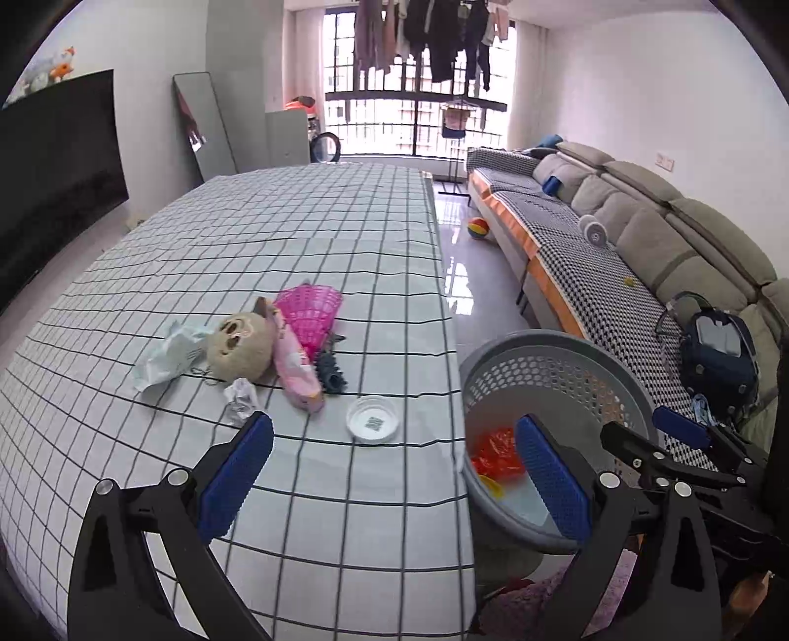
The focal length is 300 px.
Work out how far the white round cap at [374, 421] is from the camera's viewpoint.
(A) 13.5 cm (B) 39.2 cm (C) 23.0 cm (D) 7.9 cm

C

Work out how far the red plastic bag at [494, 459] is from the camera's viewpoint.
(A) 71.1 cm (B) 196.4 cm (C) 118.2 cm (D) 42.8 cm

D

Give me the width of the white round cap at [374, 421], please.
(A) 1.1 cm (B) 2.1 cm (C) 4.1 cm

C

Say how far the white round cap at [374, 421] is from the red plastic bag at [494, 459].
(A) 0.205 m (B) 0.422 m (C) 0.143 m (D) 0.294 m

D

